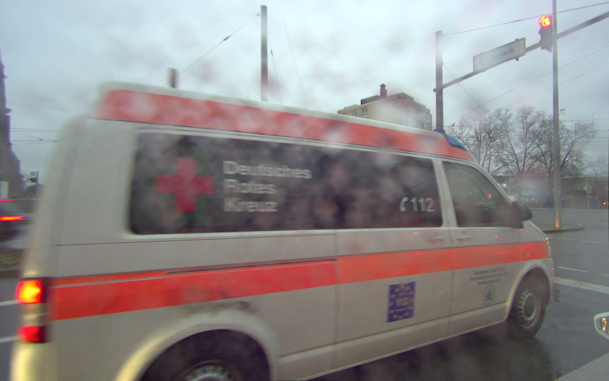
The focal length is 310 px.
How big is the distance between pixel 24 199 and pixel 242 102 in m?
1.20

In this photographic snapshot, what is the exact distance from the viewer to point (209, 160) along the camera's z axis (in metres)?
1.74

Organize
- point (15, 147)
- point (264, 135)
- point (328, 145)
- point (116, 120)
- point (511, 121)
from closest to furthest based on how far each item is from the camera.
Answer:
1. point (15, 147)
2. point (116, 120)
3. point (264, 135)
4. point (328, 145)
5. point (511, 121)

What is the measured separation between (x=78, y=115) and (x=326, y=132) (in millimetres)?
1509

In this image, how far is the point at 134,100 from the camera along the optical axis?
68.8 inches

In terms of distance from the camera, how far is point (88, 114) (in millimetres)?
1601

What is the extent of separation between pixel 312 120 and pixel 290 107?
183 mm

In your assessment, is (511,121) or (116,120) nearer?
(116,120)

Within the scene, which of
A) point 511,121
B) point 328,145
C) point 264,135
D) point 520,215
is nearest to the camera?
point 264,135

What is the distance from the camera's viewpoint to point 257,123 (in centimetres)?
200

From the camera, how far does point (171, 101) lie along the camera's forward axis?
170 cm

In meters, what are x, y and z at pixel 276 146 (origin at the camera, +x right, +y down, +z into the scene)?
(-0.20, -0.29, 2.04)

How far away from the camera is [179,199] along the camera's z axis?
1.67 meters

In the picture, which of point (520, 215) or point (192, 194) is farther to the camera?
point (520, 215)

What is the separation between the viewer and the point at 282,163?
1874mm

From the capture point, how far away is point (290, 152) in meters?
2.11

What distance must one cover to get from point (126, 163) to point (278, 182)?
0.85 metres

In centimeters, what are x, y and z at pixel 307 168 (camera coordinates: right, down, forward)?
(0, -14, 193)

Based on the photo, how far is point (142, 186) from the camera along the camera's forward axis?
5.60ft

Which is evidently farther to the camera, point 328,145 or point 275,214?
point 328,145

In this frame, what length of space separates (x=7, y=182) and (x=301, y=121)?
1610mm

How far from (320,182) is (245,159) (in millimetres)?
564

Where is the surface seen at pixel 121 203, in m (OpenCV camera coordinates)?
(-0.97, 0.05, 1.63)
